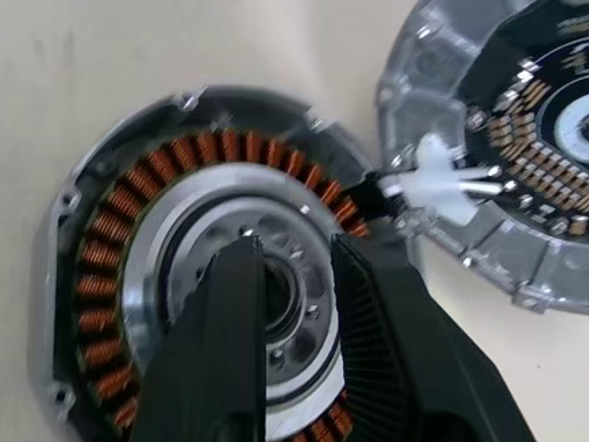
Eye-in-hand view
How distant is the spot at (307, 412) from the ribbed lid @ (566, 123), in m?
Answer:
About 0.086m
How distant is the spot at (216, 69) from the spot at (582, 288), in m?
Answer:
About 0.112m
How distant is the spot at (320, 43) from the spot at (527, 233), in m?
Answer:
About 0.090m
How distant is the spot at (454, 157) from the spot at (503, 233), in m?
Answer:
About 0.023m
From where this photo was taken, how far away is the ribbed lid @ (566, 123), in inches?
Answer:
About 4.9in
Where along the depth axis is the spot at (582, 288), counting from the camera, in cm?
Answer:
About 13.8cm
